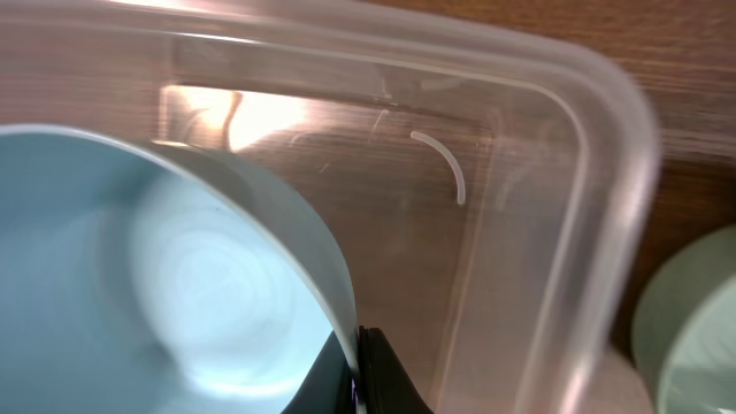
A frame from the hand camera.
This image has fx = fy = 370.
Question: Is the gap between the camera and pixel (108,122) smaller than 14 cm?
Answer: No

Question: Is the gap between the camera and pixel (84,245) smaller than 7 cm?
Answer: No

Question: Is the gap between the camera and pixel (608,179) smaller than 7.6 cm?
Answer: No

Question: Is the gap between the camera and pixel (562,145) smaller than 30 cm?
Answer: Yes

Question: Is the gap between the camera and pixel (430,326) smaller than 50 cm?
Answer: Yes

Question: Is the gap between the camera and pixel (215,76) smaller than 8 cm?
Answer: No

